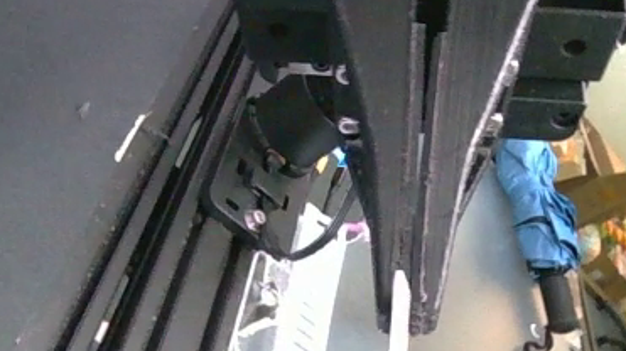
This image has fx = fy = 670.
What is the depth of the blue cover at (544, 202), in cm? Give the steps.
Real span ~ 6.4 cm
Edges: (513, 212), (564, 196)
Apparent span = sqrt((564 - 513)**2 + (212 - 196)**2) = 53 px
Depth = focal length * real span / apparent span = 670 * 6.4 / 53 = 80.9 cm
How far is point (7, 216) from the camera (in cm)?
30.4
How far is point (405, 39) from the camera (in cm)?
14.0
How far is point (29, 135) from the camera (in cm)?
33.2
